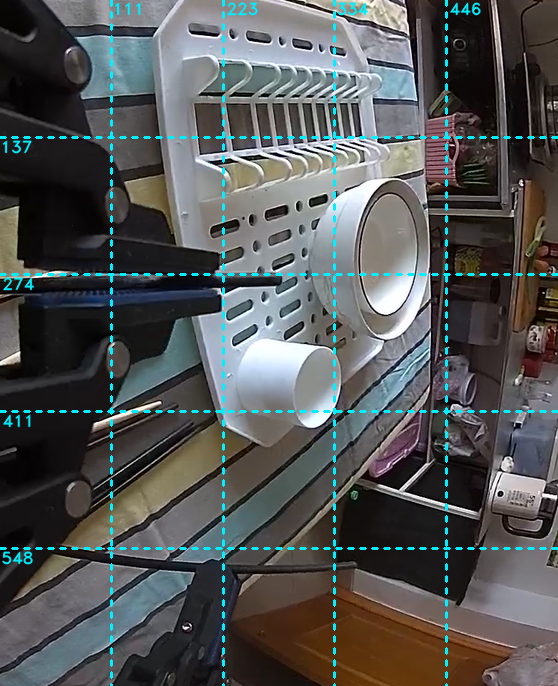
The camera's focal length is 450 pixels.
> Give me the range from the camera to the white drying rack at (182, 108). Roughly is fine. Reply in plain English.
From the lens, the white drying rack at (182, 108) is about 0.28 m away.
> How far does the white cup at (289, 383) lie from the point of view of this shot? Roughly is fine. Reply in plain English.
The estimated depth of the white cup at (289, 383) from the camera is 0.34 m.
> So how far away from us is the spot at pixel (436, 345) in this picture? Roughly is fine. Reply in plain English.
Along the camera's viewing axis, the spot at pixel (436, 345) is 1.62 m out.
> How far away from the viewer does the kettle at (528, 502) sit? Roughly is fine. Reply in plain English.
Relative to the camera, the kettle at (528, 502) sits at a depth of 1.23 m.
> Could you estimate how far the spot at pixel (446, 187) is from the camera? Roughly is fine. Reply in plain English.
In camera coordinates, the spot at pixel (446, 187) has a depth of 1.23 m.
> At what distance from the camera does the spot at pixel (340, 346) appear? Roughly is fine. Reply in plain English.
The camera sees the spot at pixel (340, 346) at a depth of 0.50 m.
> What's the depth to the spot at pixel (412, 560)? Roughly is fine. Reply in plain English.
The range from the camera to the spot at pixel (412, 560) is 1.86 m.
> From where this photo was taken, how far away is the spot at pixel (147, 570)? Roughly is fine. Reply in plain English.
In this image, the depth of the spot at pixel (147, 570) is roughly 0.35 m.
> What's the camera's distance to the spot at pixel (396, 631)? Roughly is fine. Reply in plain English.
The picture puts the spot at pixel (396, 631) at a depth of 1.77 m.
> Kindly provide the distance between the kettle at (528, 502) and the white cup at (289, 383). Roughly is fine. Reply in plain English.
The kettle at (528, 502) and the white cup at (289, 383) are 1.28 m apart.
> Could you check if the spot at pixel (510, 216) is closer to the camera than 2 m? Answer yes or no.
yes
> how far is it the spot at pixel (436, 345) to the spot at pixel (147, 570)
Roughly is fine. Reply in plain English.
Going straight from the spot at pixel (436, 345) to the spot at pixel (147, 570) covers 1.46 m.
